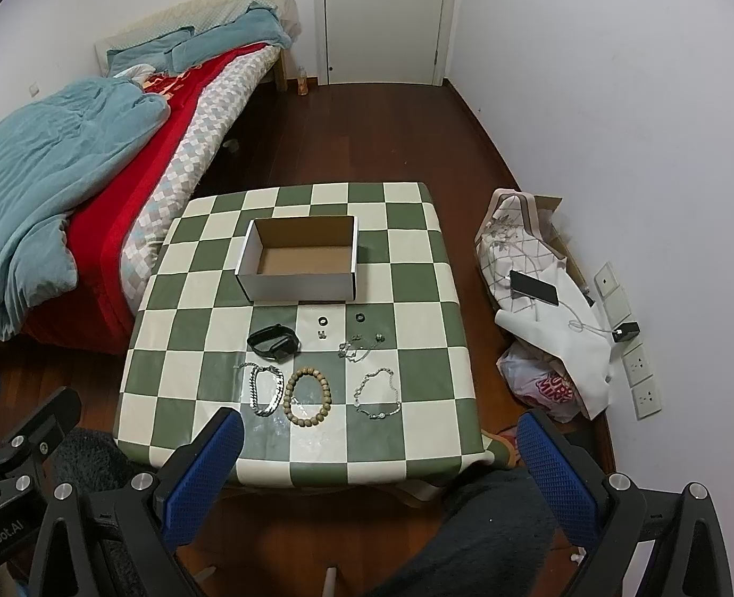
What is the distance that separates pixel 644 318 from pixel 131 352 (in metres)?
1.107

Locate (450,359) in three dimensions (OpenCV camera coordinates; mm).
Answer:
(120, 88, 458)

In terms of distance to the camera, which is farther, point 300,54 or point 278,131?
point 300,54

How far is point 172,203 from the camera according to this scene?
2.231ft

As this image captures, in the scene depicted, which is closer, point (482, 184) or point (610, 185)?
point (610, 185)

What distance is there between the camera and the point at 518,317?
29.92 inches

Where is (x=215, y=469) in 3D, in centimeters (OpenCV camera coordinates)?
(-4.6, 5.0, 8.1)

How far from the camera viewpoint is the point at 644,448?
1.771 ft

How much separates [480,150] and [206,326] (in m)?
1.620

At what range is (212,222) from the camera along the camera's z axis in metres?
0.618

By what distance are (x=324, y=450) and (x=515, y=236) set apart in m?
0.833

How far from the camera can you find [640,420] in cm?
57.4

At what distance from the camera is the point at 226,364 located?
1.480 ft

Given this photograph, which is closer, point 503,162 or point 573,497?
point 573,497

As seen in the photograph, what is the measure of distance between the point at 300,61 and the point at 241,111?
1.233 metres

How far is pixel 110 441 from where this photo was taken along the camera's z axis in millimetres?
359

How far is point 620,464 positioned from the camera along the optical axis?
0.618 m

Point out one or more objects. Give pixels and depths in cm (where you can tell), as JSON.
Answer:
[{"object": "black watch-style band", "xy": [273, 342]}, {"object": "thin silver bracelet", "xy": [378, 393]}, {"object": "open cardboard box", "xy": [299, 285], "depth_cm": 47.8}, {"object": "wooden bead bracelet", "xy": [307, 397]}, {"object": "silver chain bracelet", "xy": [265, 389]}]
